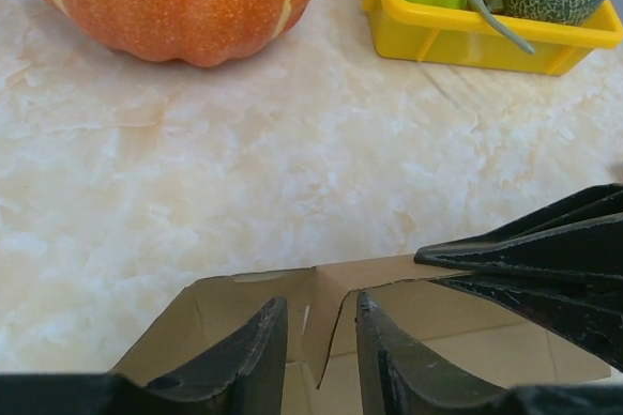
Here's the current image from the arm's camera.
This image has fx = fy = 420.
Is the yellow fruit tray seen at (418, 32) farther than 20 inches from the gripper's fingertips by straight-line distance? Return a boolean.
False

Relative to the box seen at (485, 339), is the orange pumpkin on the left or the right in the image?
Left.

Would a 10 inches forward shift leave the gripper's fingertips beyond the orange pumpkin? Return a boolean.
True

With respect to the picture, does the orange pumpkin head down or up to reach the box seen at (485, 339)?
Down.

